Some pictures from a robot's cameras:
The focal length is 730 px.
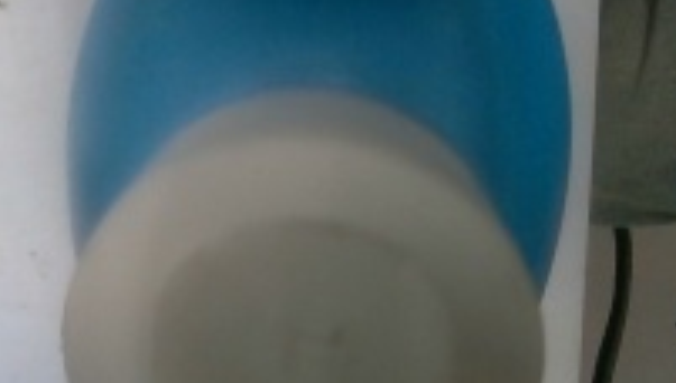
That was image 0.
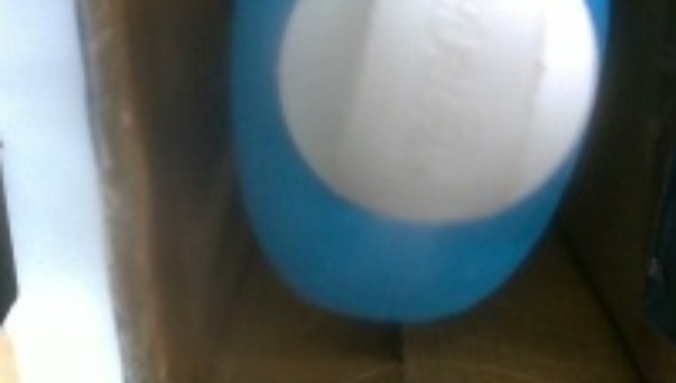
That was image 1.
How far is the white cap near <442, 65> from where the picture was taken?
2.8 inches
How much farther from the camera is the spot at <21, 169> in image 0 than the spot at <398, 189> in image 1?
8.5 inches
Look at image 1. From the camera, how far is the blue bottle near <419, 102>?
2.9 inches
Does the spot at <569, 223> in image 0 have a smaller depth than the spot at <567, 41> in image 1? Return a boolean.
false
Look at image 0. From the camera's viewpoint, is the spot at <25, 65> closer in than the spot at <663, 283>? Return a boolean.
true
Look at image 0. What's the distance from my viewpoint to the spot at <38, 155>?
11.5 inches
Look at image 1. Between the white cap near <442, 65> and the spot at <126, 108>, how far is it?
2.3 inches
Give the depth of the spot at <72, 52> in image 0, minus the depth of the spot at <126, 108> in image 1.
6.5 inches
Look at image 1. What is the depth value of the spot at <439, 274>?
4.4 inches
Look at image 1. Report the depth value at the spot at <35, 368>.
12.6 inches
